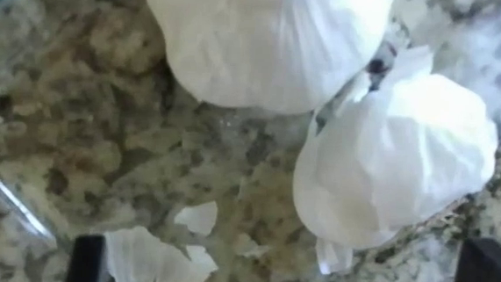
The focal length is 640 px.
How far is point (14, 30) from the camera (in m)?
0.193
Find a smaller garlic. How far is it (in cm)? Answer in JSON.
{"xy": [392, 157], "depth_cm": 16.3}
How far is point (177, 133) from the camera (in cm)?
20.5
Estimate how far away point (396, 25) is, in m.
0.194
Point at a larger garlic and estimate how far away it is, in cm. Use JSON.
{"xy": [269, 5], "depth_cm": 14.5}
